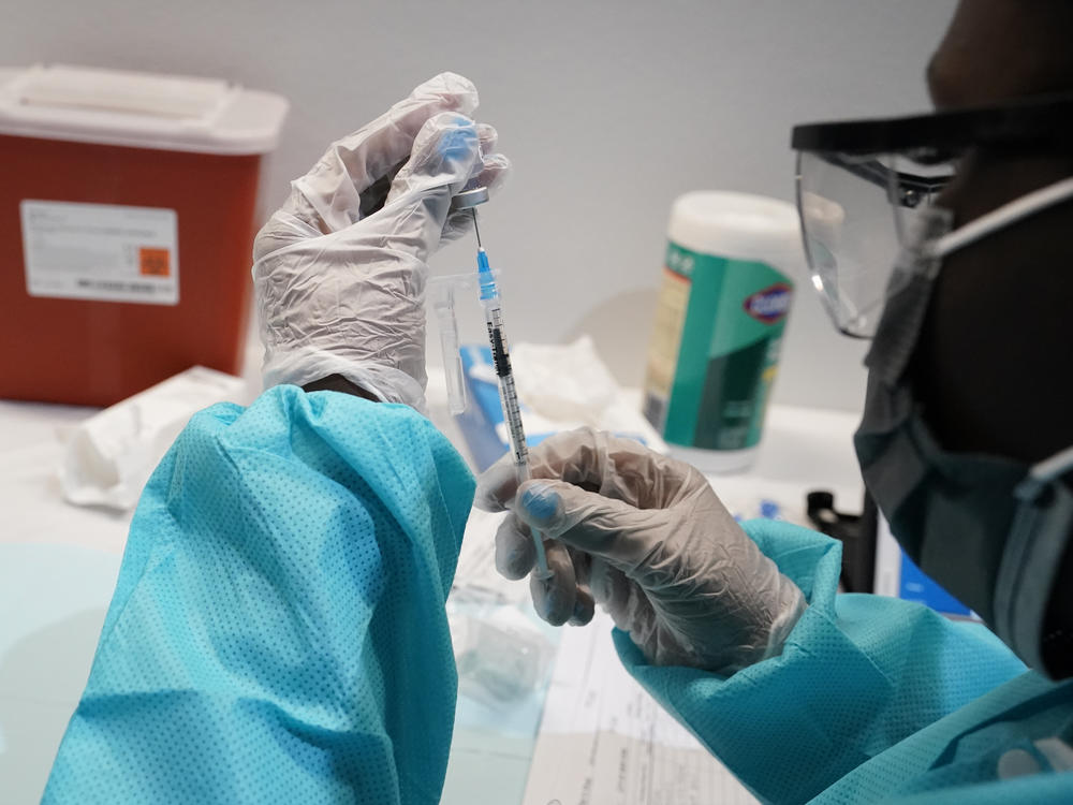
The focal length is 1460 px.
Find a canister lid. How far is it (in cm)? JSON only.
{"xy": [738, 228], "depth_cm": 94.4}
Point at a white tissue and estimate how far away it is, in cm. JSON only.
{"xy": [137, 437], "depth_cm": 88.6}
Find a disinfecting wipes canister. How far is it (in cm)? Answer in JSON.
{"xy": [720, 324], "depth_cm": 97.7}
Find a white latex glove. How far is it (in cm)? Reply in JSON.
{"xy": [369, 244], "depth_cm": 64.4}
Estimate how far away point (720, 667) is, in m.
0.681
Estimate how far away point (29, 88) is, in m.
0.915
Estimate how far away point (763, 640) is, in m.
0.673
